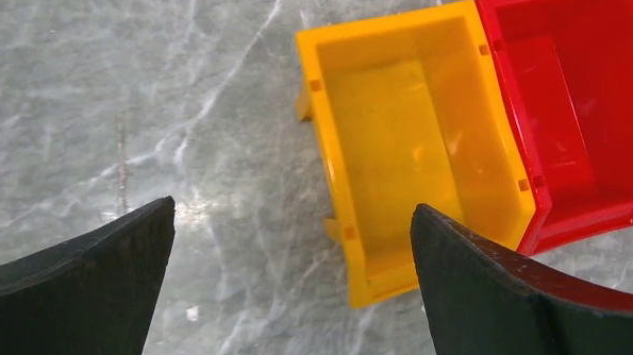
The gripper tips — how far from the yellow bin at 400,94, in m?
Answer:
0.212m
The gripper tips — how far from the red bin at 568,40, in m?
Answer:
0.312m
